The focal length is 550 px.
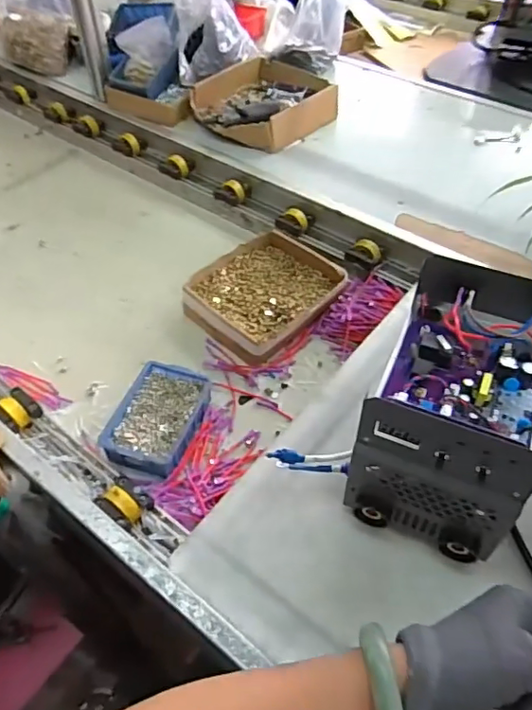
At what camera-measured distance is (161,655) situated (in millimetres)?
1082

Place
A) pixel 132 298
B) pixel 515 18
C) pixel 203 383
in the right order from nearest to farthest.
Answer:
1. pixel 203 383
2. pixel 132 298
3. pixel 515 18

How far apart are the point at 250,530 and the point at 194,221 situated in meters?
0.614

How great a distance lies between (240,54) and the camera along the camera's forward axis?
1.163m

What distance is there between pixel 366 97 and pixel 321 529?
1.017m

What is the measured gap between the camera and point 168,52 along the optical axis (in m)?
1.130

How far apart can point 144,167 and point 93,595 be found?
2.816ft

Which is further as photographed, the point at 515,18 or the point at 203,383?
the point at 515,18

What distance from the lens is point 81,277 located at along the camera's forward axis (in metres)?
0.962

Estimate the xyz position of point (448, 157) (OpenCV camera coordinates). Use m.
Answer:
(0.346, -0.375, 1.044)

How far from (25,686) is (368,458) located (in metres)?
0.705

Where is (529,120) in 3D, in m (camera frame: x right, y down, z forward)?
(0.534, -0.474, 1.112)

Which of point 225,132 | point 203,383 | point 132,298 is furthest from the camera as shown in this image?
point 225,132

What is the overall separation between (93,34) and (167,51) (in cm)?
15.1

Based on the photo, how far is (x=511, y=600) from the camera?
37.4 cm

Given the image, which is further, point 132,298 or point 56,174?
point 56,174

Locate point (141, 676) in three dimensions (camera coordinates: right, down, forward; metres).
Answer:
(-0.243, 0.626, 1.070)

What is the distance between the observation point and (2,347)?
86.3 centimetres

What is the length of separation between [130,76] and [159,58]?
0.233ft

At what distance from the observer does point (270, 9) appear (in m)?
1.304

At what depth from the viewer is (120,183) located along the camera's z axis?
110.7 cm

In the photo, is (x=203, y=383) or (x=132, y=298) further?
(x=132, y=298)

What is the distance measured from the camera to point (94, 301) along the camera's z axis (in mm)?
927
